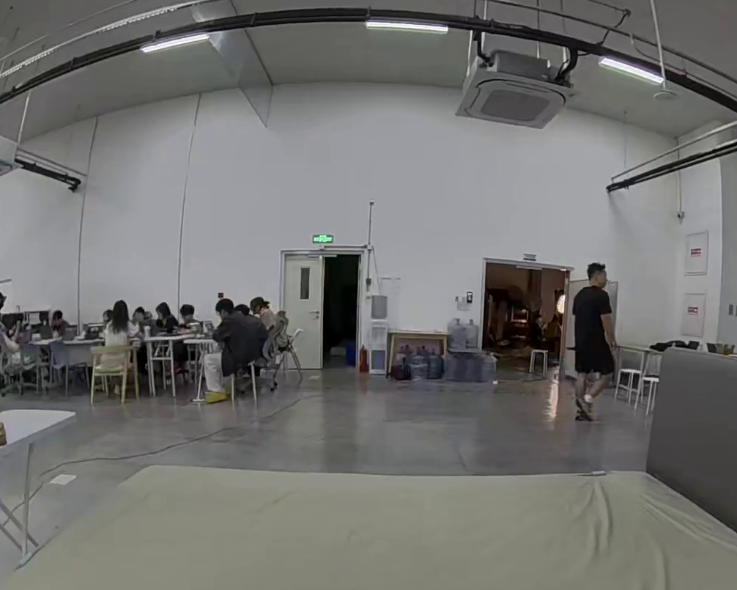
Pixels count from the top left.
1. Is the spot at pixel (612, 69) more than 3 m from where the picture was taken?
yes
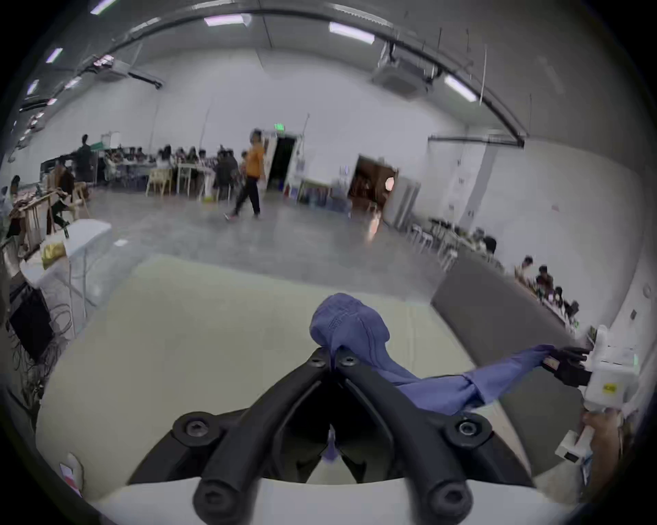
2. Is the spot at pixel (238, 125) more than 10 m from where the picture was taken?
no
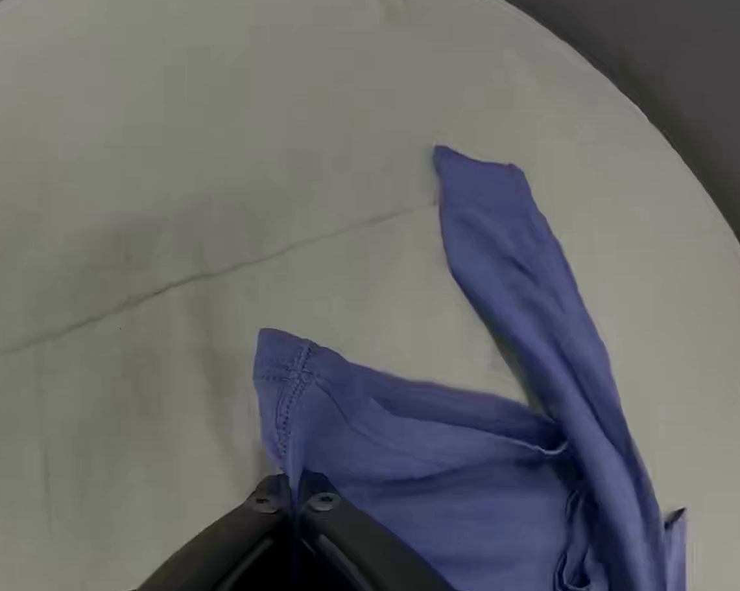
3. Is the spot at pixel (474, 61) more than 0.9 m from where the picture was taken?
no
